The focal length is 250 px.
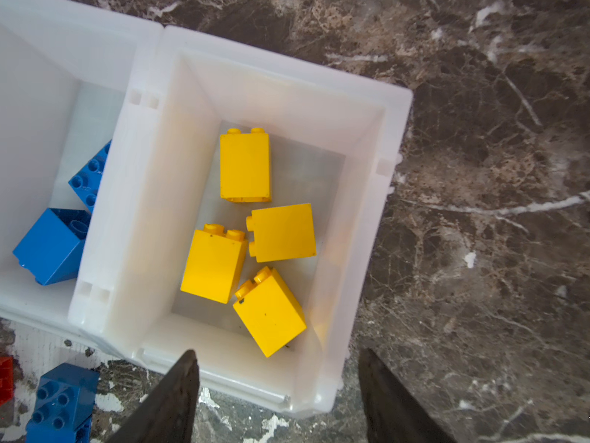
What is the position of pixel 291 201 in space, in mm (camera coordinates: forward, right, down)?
(190, -3, -14)

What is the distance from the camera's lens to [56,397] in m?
0.166

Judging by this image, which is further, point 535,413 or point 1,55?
point 535,413

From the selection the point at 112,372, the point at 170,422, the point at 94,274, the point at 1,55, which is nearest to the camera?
the point at 170,422

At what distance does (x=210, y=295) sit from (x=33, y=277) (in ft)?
0.452

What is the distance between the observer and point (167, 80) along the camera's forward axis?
4.45 inches

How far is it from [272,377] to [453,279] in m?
0.147

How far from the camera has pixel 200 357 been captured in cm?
14.9

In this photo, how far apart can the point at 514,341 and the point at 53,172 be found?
0.372 m

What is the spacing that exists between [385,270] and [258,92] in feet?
0.478

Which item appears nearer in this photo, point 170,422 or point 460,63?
point 170,422

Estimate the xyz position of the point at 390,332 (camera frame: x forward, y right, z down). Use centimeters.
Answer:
(19.3, 7.1, 7.8)

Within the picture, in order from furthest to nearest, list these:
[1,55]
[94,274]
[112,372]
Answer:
1. [112,372]
2. [1,55]
3. [94,274]

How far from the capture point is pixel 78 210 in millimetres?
178

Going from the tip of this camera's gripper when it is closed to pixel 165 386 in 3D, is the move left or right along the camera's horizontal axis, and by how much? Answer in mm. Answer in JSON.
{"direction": "left", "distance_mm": 31}

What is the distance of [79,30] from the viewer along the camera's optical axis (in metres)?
0.117

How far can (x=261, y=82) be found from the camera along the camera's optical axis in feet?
0.397

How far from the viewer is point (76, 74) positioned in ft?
0.580

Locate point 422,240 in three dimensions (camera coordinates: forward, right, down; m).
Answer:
(0.195, 0.095, 0.014)

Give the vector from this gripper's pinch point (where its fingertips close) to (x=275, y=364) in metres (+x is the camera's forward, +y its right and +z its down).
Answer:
(0.072, -0.006, 0.039)

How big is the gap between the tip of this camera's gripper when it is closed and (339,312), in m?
0.036

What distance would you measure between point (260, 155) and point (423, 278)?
0.482ft

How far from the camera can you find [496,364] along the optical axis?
195mm

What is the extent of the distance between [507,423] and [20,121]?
0.396m

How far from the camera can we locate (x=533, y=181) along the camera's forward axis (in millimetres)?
197

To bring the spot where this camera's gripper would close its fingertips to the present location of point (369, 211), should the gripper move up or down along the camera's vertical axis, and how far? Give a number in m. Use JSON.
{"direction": "up", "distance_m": 0.055}

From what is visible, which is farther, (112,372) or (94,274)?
(112,372)
